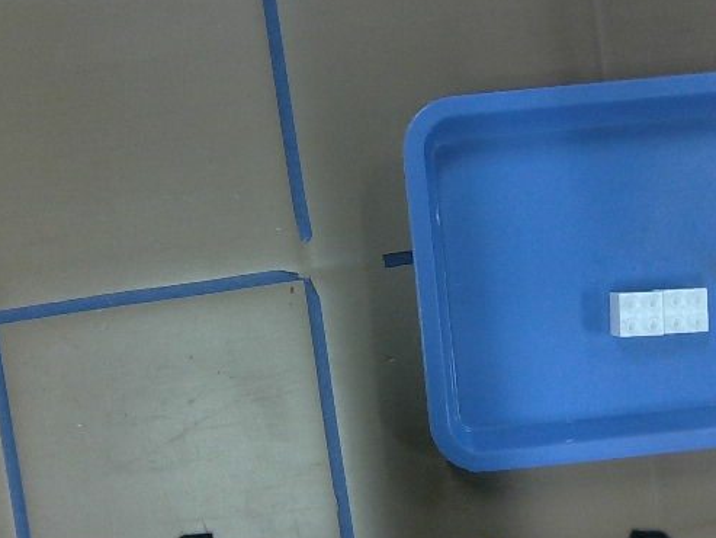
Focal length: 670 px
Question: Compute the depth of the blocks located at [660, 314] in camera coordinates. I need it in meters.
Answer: 0.483

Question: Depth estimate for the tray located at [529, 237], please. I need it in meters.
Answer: 0.504

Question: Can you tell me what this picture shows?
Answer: A blue tray holding two white studded blocks sits on a brownish surface marked with lines of blue tape.

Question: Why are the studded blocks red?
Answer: They're white, not red.

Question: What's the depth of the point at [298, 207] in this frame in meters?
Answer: 0.507

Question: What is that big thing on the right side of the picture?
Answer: It's a blue tray with rounded corners.

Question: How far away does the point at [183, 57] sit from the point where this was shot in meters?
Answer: 0.509

